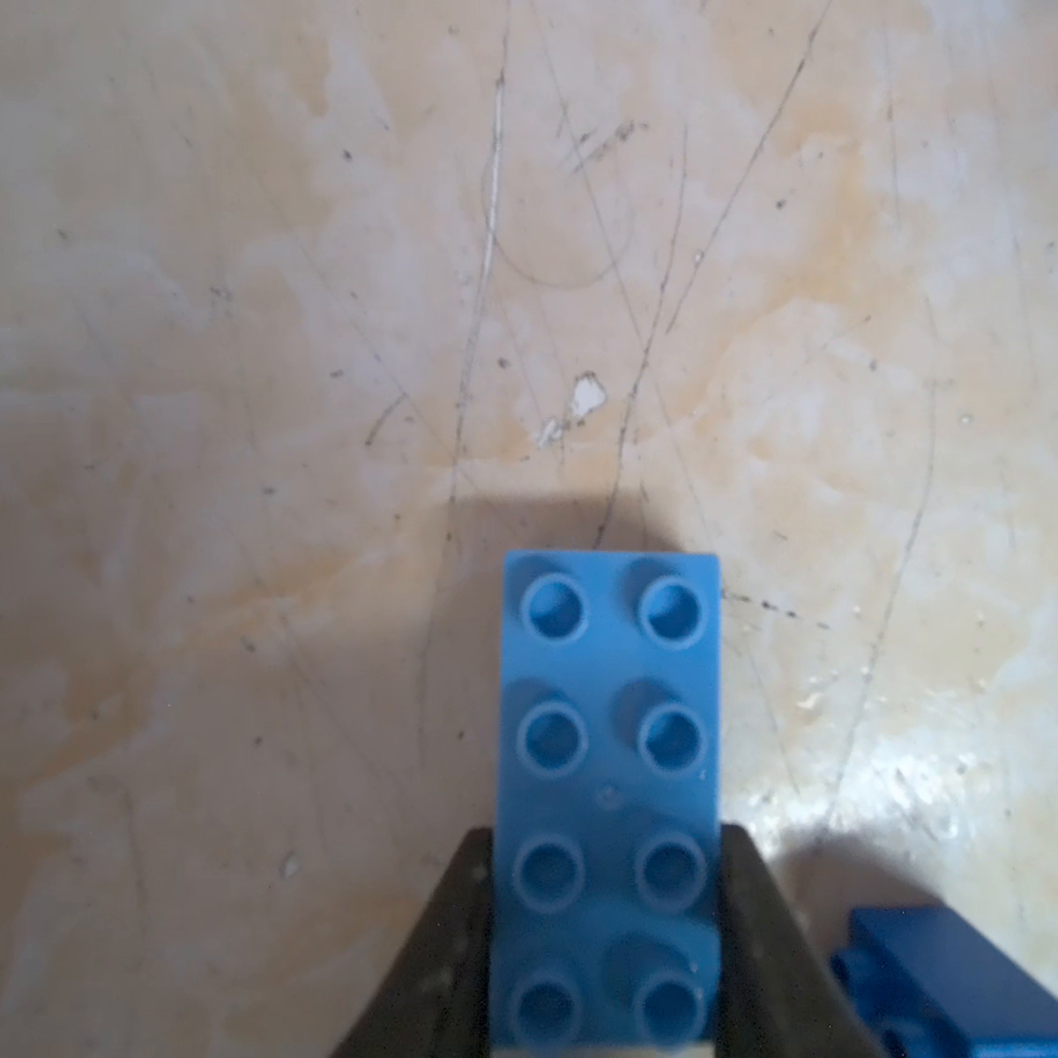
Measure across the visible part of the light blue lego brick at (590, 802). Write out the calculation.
Physical size: about 3.0 cm
Edges: (497, 802), (717, 802)
Size in the image = 717 - 497 = 220 px
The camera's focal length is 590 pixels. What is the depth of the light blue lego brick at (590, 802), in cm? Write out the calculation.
Distance from the camera = focal length * physical size / size in the image = 590 * 3.0 / 220 = 8.0 cm
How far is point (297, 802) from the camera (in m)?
0.098
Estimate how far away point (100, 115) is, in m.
0.101
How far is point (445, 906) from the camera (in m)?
0.075
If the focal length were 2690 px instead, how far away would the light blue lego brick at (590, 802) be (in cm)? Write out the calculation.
Distance from the camera = focal length * physical size / size in the image = 2690 * 3.0 / 220 = 36.7 cm
